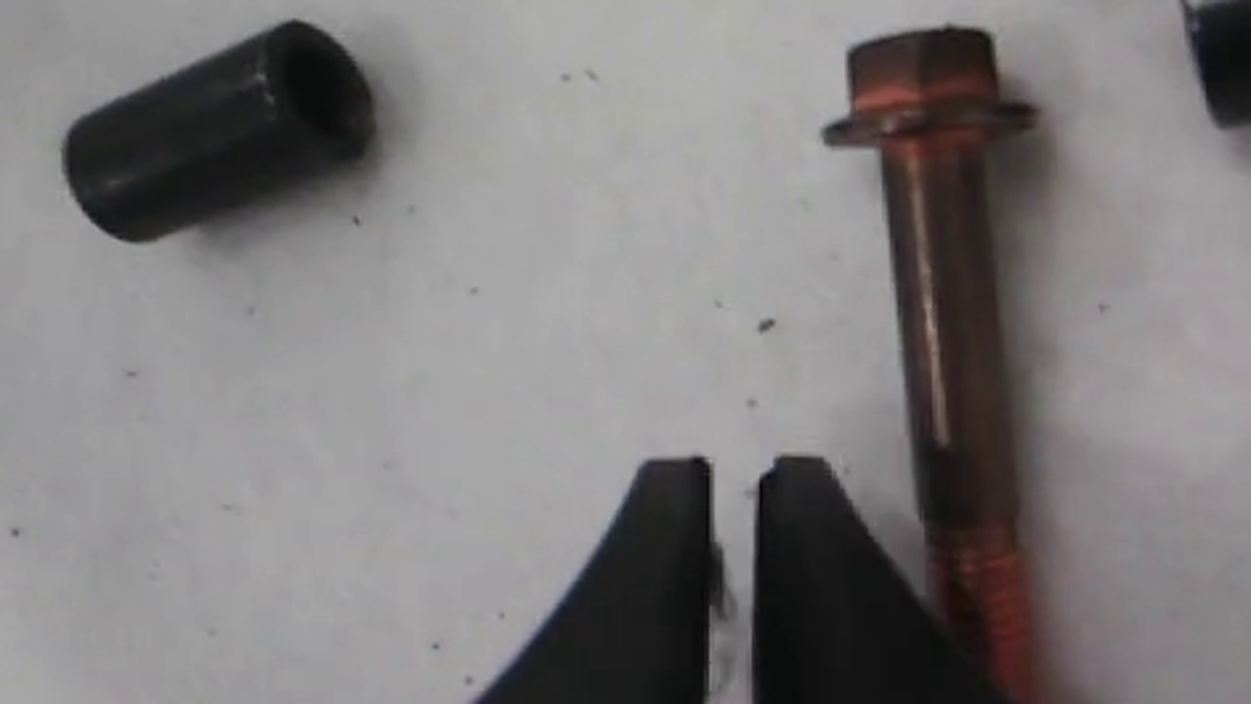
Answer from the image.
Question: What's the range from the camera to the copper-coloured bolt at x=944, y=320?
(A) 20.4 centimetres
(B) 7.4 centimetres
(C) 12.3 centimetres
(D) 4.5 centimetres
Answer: (C) 12.3 centimetres

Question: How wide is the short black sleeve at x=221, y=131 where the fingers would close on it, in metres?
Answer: 0.017 metres.

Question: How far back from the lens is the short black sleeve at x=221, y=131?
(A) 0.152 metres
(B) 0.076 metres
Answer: (A) 0.152 metres

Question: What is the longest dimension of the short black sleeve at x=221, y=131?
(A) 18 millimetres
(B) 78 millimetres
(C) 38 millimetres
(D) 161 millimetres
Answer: (C) 38 millimetres

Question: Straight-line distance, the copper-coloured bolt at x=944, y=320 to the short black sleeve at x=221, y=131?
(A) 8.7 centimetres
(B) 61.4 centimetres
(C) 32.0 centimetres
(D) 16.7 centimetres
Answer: (A) 8.7 centimetres

